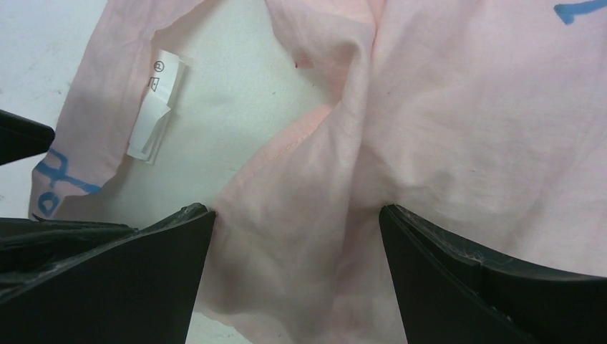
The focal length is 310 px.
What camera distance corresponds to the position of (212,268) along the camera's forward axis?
5.60 inches

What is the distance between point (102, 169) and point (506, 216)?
6.87 inches

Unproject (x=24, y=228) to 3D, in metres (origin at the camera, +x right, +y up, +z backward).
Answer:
(-0.088, -0.018, -0.098)

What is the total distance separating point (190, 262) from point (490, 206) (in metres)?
0.121

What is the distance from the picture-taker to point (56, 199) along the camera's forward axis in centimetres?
14.1

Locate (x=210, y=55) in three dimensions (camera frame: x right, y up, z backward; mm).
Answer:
(-43, 55, -148)

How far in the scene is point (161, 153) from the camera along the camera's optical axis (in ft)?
0.486

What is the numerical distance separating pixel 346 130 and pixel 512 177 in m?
0.070

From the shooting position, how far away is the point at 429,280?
9.5 cm

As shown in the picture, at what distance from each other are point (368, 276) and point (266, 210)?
0.175 ft

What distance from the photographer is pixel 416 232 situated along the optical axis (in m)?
0.106

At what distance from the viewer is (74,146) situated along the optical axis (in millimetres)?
148

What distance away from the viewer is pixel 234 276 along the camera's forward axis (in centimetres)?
14.0

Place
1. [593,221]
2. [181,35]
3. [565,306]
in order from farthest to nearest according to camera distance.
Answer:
[181,35] → [593,221] → [565,306]

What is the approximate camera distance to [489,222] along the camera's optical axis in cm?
12.4

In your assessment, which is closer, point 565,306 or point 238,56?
point 565,306

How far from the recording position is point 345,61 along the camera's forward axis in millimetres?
123

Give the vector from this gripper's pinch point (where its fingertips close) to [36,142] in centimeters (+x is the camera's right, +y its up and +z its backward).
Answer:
(-14.6, 3.5, -2.3)

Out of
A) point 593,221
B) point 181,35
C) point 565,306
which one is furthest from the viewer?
point 181,35

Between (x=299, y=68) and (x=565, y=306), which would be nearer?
(x=565, y=306)

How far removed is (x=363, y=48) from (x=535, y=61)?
6.9cm

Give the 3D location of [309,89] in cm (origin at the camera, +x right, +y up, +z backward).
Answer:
(0.4, 3.8, -14.2)

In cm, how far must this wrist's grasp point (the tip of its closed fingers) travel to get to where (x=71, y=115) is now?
11.9

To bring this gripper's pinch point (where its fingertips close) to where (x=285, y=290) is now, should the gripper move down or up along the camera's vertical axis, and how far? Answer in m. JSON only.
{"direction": "down", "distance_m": 0.033}

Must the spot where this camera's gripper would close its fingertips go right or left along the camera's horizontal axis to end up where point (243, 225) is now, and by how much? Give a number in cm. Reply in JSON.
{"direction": "left", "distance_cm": 2.2}

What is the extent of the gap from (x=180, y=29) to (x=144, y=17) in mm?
17

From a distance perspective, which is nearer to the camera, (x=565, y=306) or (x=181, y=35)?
(x=565, y=306)
